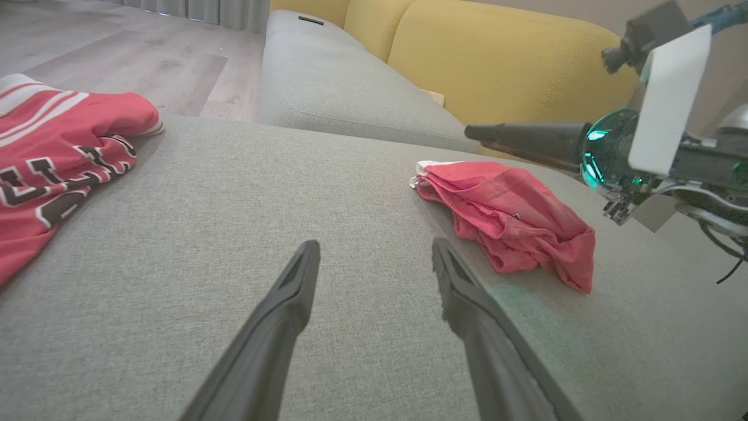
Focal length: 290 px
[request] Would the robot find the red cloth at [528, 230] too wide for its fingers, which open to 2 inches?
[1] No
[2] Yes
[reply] [2] Yes
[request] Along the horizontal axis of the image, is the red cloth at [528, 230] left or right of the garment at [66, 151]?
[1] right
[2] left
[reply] [1] right
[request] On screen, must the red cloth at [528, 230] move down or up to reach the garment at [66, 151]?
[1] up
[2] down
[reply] [1] up
